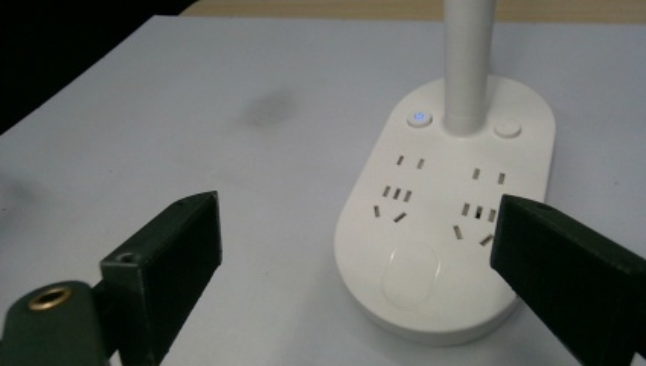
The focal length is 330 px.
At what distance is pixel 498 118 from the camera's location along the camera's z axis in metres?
0.199

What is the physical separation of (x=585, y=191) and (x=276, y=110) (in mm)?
249

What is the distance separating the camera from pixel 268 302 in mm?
207

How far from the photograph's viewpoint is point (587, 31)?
0.855 feet

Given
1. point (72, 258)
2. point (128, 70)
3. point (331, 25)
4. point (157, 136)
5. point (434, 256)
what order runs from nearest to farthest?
point (434, 256), point (72, 258), point (157, 136), point (331, 25), point (128, 70)

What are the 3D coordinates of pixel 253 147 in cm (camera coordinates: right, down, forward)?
(-6.2, -3.2, 30.0)

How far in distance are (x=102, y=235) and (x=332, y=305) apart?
0.222m

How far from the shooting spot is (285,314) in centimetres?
19.9

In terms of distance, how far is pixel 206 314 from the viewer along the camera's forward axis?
0.214 metres

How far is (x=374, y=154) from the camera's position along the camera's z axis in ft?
0.701

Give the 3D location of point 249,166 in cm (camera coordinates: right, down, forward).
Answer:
(-6.3, -1.4, 28.6)

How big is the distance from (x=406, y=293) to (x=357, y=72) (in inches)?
8.98

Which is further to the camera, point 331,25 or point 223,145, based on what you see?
point 331,25

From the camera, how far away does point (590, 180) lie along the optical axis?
0.626 feet

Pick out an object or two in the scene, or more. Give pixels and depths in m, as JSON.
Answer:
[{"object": "power button", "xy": [418, 119], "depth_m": 0.217}]

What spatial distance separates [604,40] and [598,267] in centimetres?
27.5

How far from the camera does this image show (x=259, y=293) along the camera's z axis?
213 millimetres

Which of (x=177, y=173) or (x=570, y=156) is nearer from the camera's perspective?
(x=570, y=156)
